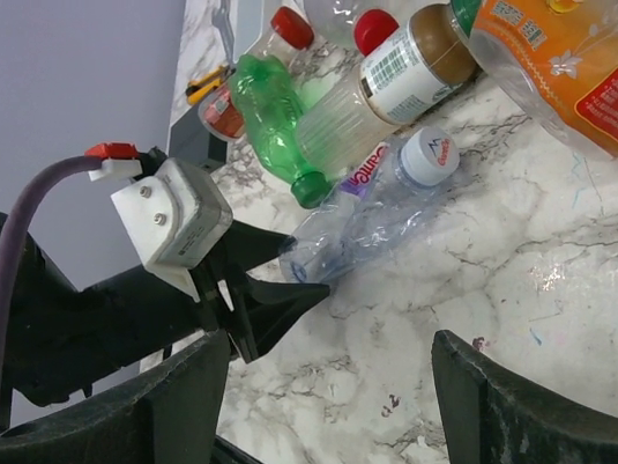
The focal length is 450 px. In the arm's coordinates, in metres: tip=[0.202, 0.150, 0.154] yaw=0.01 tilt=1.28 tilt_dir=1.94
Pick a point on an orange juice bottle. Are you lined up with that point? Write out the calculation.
Orange juice bottle: at (611, 72)
Where the gripper would land if lowered straight down: (545, 356)
Offset right in the image ≈ 0.073 m
Offset up in the image ≈ 0.095 m
Image right, in the arm's axes = (cos(yaw), sin(yaw)) = (cos(0.01), sin(0.01)) = (1.000, 0.010)
Image up, in the arm's axes = (-sin(yaw), cos(yaw)) = (-0.010, 1.000)
Move = offset right · image right + offset up · image up = 0.073 · (1.000, 0.010) + 0.095 · (-0.010, 1.000) = (0.072, 0.096) m
Goal = tip + move = (0.202, 0.150) + (0.072, 0.096) = (0.274, 0.246) m
Length of the move = √(0.072² + 0.096²) = 0.120 m
Lined up (within 0.02 m)? 0.120 ≥ 0.02, so no
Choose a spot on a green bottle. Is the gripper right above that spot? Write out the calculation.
Green bottle: at (265, 97)
Where the gripper would land if lowered straight down: (545, 356)
Offset right in the image ≈ -0.196 m
Offset up in the image ≈ 0.238 m
Image right, in the arm's axes = (cos(yaw), sin(yaw)) = (cos(0.01), sin(0.01)) = (1.000, 0.010)
Image up, in the arm's axes = (-sin(yaw), cos(yaw)) = (-0.010, 1.000)
Move = offset right · image right + offset up · image up = -0.196 · (1.000, 0.010) + 0.238 · (-0.010, 1.000) = (-0.198, 0.236) m
Goal = tip + move = (0.202, 0.150) + (-0.198, 0.236) = (0.004, 0.386) m
Length of the move = √((-0.198)² + 0.236²) = 0.308 m
Lined up (within 0.02 m)? 0.308 ≥ 0.02, so no
